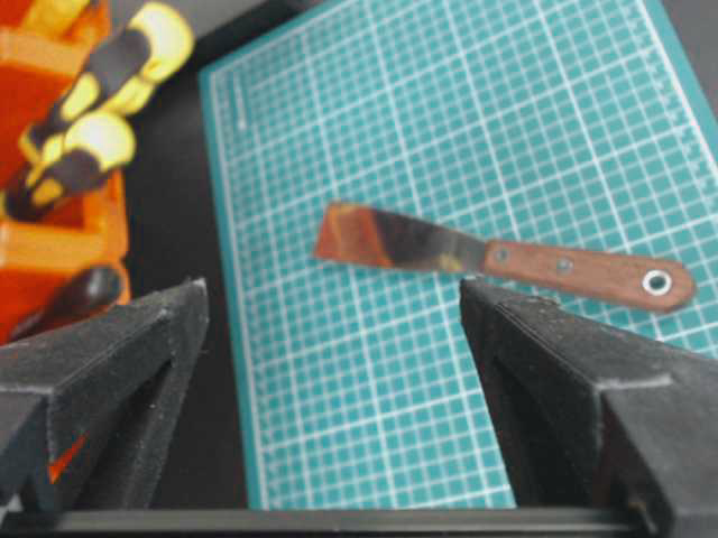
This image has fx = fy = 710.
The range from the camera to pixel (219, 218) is 485 mm.
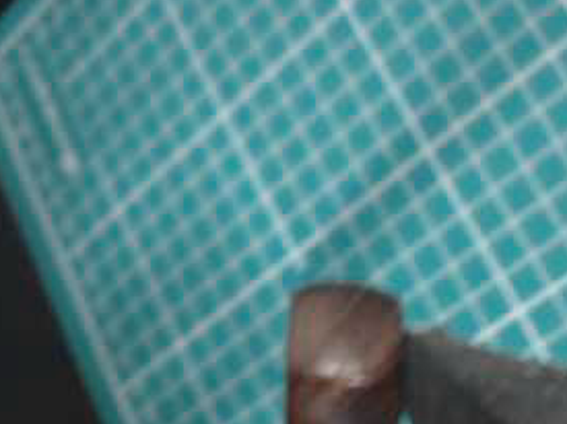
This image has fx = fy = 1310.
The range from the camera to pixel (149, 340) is 400 mm.
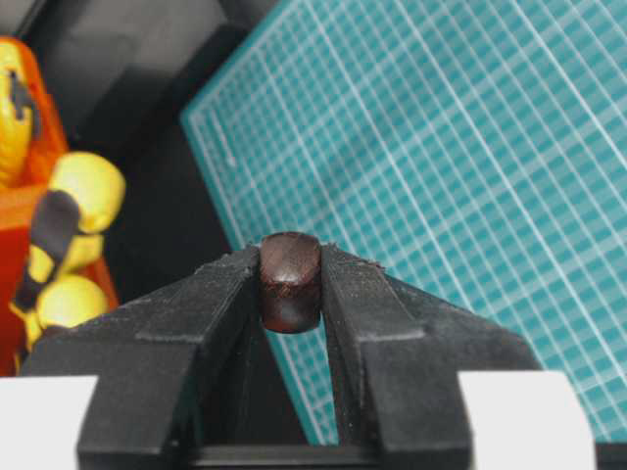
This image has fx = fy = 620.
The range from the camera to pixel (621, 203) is 279 mm.
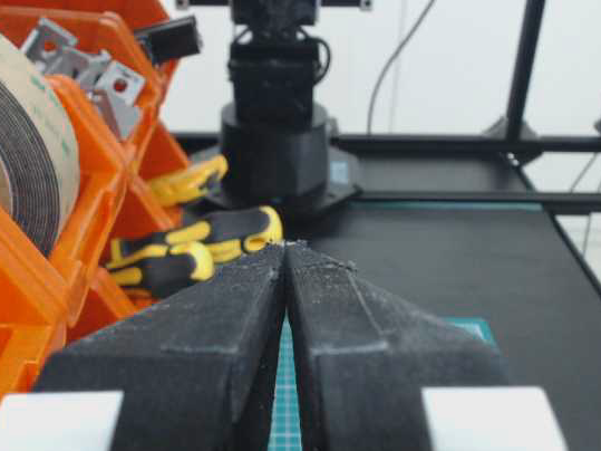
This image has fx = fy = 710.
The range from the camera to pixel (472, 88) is 1438 mm.
